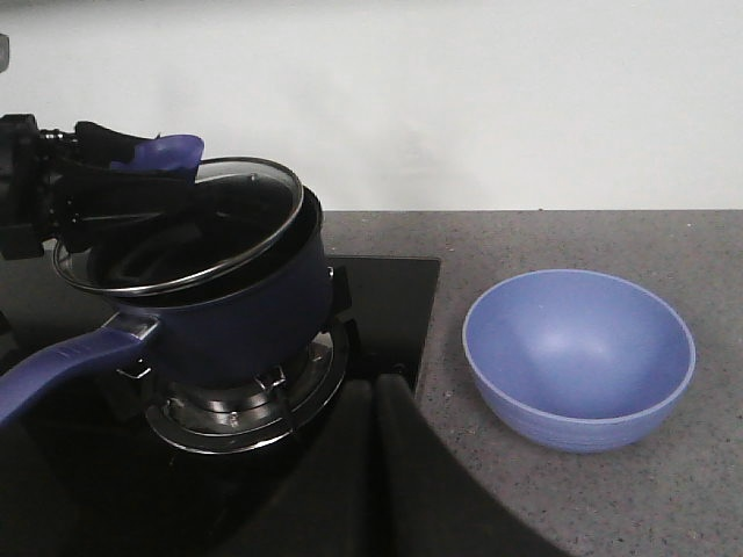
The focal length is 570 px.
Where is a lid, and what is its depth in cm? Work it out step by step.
Position in the image: (246, 203)
Edges: (86, 289), (292, 174)
Span in pixels = √((292 − 86)² + (289 − 174)²) = 236 px
Physical span ≈ 16.1 cm
Depth = focal length × physical span ÷ span in pixels = 570 × 16.1 ÷ 236 = 38.9 cm
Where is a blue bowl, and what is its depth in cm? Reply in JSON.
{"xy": [582, 359], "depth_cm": 44.7}
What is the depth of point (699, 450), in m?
0.386
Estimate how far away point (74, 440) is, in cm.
46.3
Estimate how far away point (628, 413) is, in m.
0.401
